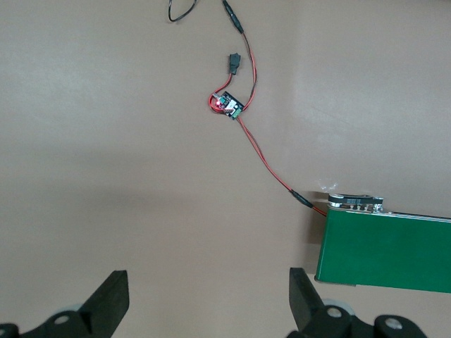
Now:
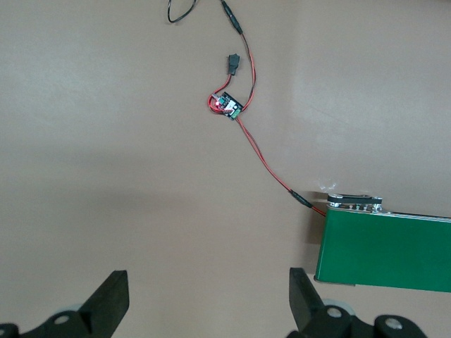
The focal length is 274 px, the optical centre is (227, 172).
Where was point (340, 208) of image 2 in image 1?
[341, 208]
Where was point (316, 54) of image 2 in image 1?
[317, 54]
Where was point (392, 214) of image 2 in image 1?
[392, 214]
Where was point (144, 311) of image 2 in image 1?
[144, 311]
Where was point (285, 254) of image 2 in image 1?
[285, 254]
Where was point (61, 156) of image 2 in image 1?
[61, 155]
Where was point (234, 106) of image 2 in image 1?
[235, 106]
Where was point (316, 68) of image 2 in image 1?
[317, 68]
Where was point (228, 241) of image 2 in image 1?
[229, 240]
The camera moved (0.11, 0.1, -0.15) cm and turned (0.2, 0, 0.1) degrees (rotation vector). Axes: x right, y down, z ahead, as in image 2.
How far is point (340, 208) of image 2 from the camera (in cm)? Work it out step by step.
Same point in image 1: (341, 208)
Lens distortion: small
Without the rotation = (341, 208) rotated by (-0.2, 0, -0.1) degrees = (341, 209)
Parallax in x = 341 - 340 = 1 px, too small to triangulate
Estimated depth ≈ 52.6 cm
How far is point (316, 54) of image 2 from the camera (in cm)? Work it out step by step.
Same point in image 1: (317, 54)
Lens distortion: small
Without the rotation = (317, 54) rotated by (-0.2, 0, -0.1) degrees = (317, 55)
Parallax in x = 317 - 316 = 1 px, too small to triangulate
Estimated depth ≈ 53.9 cm
